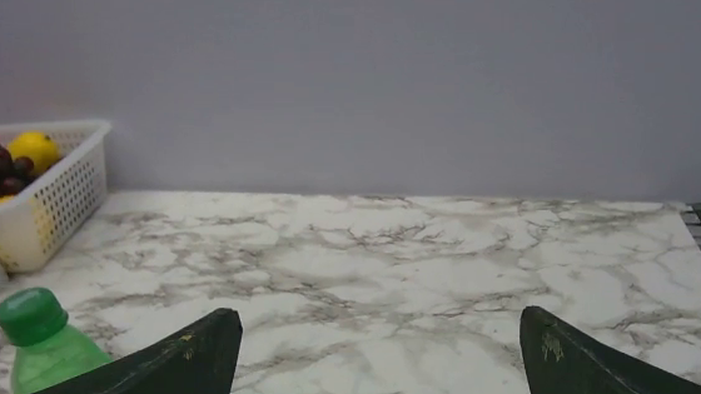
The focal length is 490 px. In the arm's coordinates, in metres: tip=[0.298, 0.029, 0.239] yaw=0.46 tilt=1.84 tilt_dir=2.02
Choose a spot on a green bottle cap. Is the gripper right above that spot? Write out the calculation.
Green bottle cap: pixel (31, 315)
Where the gripper would land: below the image
Gap right in the image ≈ -0.204 m
Gap up in the image ≈ 0.095 m
Image right, in the arm's axes = (cos(yaw), sin(yaw)) = (cos(0.46), sin(0.46)) = (0.896, 0.444)
Image up, in the arm's axes = (-sin(yaw), cos(yaw)) = (-0.444, 0.896)
Move = gap right × image right + gap up × image up = -0.204 × (0.896, 0.444) + 0.095 × (-0.444, 0.896) = (-0.225, -0.005) m
Goal = tip + move = (0.298, 0.029) + (-0.225, -0.005) = (0.073, 0.024) m
Length of the move = √((-0.225)² + (-0.005)²) = 0.225 m
Lined up (within 0.02 m)? 0.225 ≥ 0.02, so no
